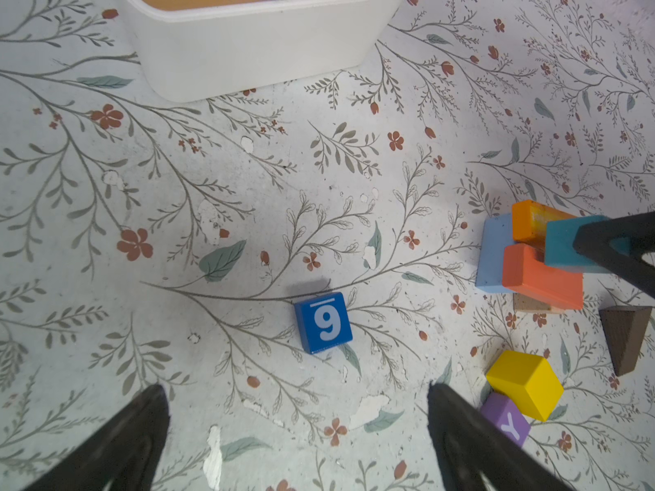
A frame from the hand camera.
(1) left or right to line up w/ the light blue block located at (497,234)? Format: JSON
Solution: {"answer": "right"}
(2) In a straight line, how far is the yellow cube located at (521,377) from the fingertips in m? Format: JSON
Solution: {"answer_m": 0.196}
(3) Tell me the distance from the viewpoint to the light blue block located at (497,234). In m, please. Format: JSON
Solution: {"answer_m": 0.231}
(4) Should the end effector go left or right so it's aligned with the dark brown block located at (625,319)? Format: JSON
Solution: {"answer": "right"}
